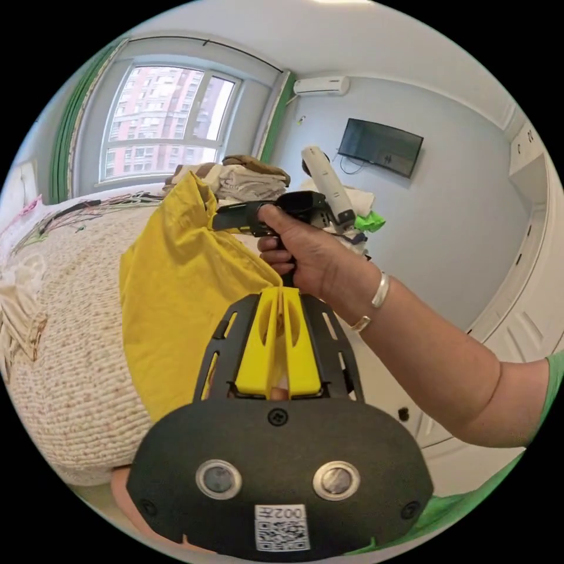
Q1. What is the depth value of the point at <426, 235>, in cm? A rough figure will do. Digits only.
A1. 145

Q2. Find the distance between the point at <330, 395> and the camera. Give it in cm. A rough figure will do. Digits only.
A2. 6

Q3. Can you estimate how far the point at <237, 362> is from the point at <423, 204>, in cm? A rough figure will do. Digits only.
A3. 227

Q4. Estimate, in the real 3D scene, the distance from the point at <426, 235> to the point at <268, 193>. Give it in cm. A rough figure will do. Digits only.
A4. 182

